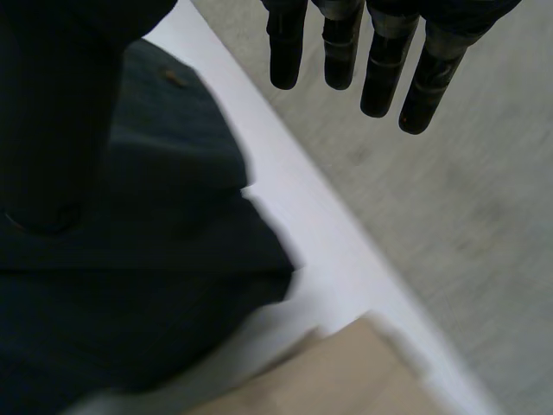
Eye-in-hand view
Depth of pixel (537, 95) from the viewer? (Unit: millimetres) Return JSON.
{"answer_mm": 423}

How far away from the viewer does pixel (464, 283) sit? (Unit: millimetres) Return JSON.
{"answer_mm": 467}

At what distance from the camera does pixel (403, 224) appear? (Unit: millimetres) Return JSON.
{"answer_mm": 516}

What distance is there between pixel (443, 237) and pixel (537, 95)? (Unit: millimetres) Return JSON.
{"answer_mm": 213}

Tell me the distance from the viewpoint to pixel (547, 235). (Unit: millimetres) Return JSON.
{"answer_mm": 417}

